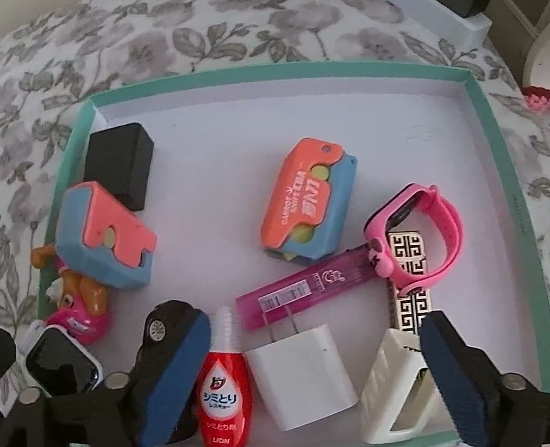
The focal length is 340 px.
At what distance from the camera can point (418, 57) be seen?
9.65 inches

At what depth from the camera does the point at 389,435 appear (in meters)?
0.12

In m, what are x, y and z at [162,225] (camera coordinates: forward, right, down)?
(0.203, -0.071, 0.002)

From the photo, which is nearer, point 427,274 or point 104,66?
point 427,274

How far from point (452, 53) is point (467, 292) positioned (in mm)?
220

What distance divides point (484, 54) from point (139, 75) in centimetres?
32.4

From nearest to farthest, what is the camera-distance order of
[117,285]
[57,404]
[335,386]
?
1. [57,404]
2. [335,386]
3. [117,285]

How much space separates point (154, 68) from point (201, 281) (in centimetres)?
19.8

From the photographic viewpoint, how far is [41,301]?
16.4 cm

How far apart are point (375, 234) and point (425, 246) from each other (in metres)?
0.04

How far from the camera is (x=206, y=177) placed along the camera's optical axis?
0.21 meters

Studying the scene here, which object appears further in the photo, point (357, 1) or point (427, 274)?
point (357, 1)

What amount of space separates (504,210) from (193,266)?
0.20 metres

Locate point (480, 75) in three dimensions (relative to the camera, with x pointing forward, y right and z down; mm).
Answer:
(236, 180, -133)

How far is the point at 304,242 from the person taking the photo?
17.1 centimetres

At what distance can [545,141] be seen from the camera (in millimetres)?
208

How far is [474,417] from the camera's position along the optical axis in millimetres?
60

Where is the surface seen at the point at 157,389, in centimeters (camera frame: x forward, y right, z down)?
(7.3, -3.0, 4.1)

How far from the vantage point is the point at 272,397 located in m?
0.14

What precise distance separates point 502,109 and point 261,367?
266mm

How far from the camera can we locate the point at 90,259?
0.13m

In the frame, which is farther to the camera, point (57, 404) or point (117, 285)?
point (117, 285)

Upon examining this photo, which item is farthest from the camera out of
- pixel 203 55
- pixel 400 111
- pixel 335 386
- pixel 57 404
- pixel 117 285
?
pixel 203 55
